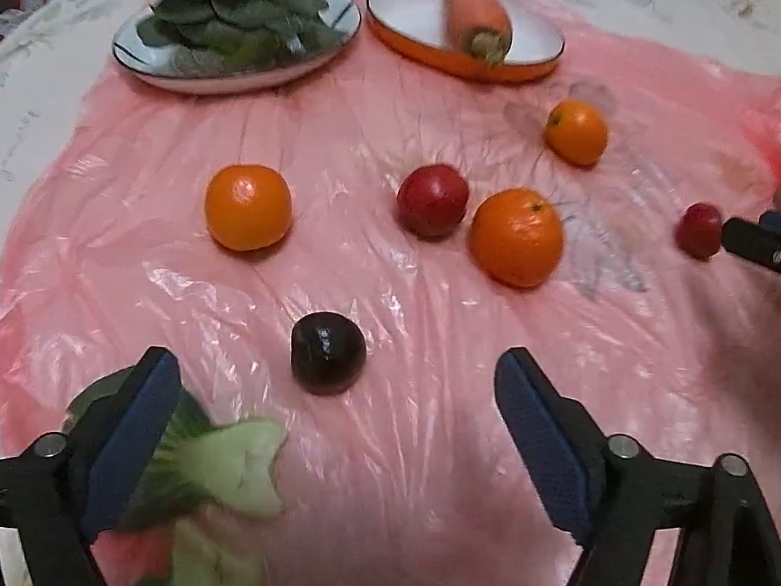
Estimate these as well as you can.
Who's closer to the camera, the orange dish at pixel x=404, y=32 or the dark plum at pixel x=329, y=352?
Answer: The dark plum.
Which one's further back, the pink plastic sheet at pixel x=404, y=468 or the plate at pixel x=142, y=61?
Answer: The plate.
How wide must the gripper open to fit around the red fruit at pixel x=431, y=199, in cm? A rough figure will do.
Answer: ~3 centimeters.
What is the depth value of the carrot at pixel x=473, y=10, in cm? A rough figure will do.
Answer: ~28 centimeters.
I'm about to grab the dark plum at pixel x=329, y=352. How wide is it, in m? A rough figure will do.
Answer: ~0.03 meters.
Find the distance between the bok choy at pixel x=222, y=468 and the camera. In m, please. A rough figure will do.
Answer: ~0.13 meters.
